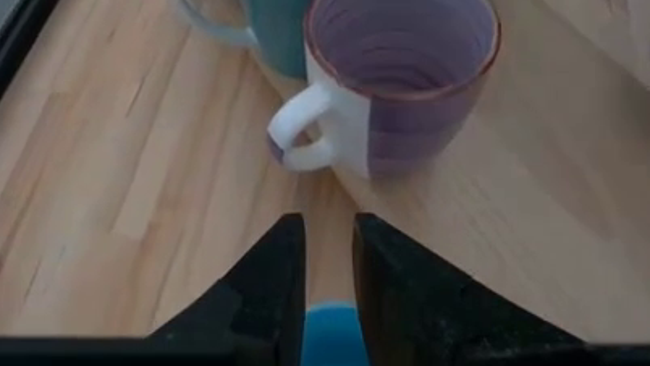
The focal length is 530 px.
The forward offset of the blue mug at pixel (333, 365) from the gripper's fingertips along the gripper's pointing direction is 14 centimeters.
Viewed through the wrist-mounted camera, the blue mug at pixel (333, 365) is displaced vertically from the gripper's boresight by 16 centimeters down.
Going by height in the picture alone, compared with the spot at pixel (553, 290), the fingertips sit higher.
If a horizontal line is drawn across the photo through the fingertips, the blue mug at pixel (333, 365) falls below it.
